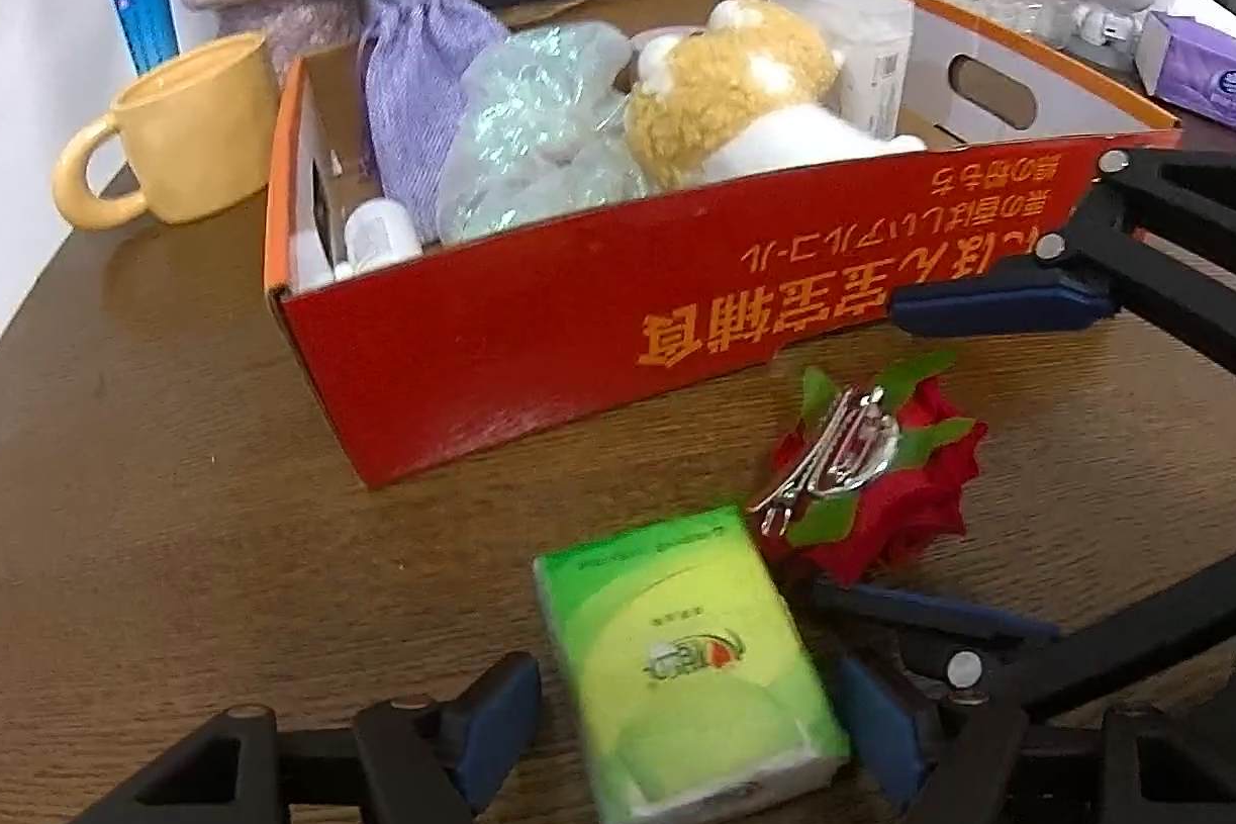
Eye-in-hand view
In a 1x2 grid whose cells are indexed by decreasing x, which cell contains the purple drawstring pouch located at <420, 76>, column 0 or column 1?
=> column 1
Suppose the left side of the image were blacked out. Would the purple drawstring pouch located at <420, 76> be hidden?
=> yes
Does hugging the right side of the frame give more or less clearance from the red fabric rose hair clip located at <875, 470> than hugging the left side?
=> less
Mirror this picture across its horizontal midline: is the red fabric rose hair clip located at <875, 470> now left or right of centre?
=> right
